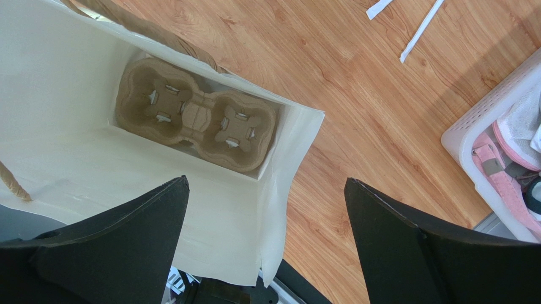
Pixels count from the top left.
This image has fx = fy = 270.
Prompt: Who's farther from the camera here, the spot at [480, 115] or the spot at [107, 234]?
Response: The spot at [480, 115] lies farther out.

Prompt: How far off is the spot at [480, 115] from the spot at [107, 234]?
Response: Roughly 438 mm in a straight line.

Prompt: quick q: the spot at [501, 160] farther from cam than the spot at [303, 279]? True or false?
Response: False

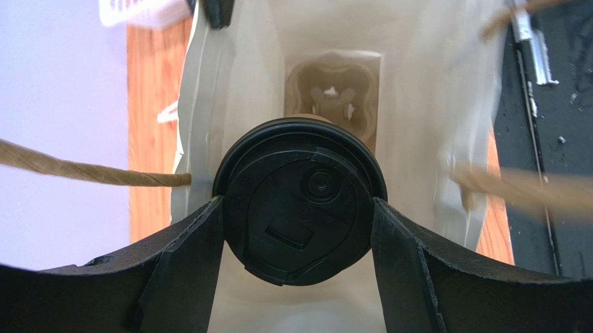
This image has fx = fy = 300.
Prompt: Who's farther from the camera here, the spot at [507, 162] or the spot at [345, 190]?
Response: The spot at [507, 162] lies farther out.

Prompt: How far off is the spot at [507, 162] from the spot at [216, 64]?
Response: Roughly 347 mm in a straight line.

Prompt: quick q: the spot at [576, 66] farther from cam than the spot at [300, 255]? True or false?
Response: True

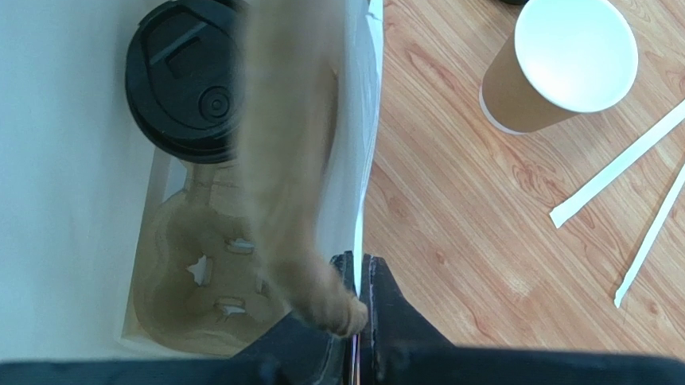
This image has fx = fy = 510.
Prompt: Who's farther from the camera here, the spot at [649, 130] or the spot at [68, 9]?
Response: The spot at [649, 130] lies farther out.

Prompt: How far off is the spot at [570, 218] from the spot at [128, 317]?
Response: Roughly 335 mm in a straight line.

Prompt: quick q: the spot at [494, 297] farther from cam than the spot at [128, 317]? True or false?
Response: True

